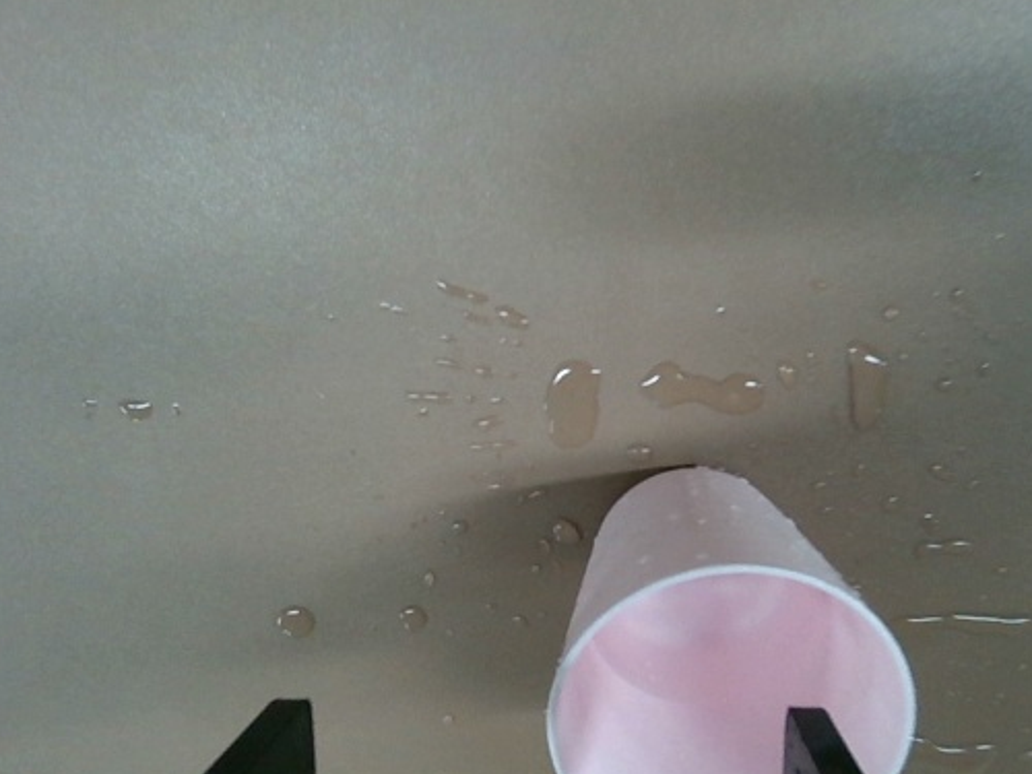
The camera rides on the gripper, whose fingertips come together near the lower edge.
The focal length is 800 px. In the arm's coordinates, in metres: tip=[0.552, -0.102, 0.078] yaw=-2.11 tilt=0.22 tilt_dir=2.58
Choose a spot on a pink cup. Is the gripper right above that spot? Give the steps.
Pink cup: pixel (731, 711)
Where the gripper would land: (553, 726)
Error right in the image ~ 0.045 m
Error up in the image ~ -0.025 m
Image right, in the arm's axes = (cos(yaw), sin(yaw)) = (cos(-2.11), sin(-2.11)) = (-0.513, -0.858)
Image up, in the arm's axes = (-sin(yaw), cos(yaw)) = (0.858, -0.513)
Move = error right * image right + error up * image up = 0.045 * (-0.513, -0.858) + (-0.025) * (0.858, -0.513) = (-0.045, -0.026) m
New position = tip + move = (0.552, -0.102) + (-0.045, -0.026) = (0.507, -0.128) m
Distance to move = sqrt((-0.045)**2 + (-0.026)**2) = 0.052 m
Lined up (within 0.02 m)? 0.052 >= 0.02, so no
